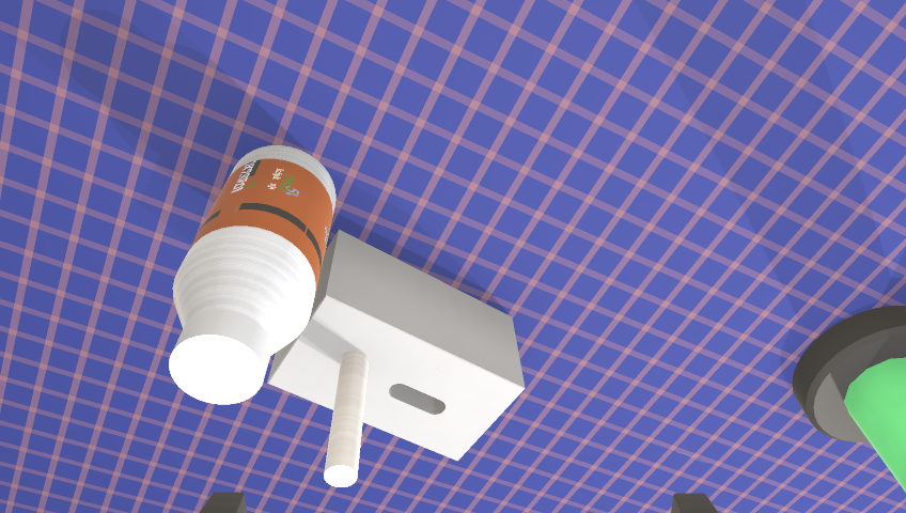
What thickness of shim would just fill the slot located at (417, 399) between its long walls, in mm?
10

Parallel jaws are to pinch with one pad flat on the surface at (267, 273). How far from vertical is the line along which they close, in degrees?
64

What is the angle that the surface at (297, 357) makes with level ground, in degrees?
0

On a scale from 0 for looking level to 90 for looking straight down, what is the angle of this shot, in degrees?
57

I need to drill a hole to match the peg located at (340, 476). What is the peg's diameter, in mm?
13

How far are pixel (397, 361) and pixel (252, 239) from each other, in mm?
99

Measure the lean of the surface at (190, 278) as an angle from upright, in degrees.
26

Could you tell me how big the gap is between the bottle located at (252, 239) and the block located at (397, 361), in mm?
7

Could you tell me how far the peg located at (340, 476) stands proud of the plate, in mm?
65

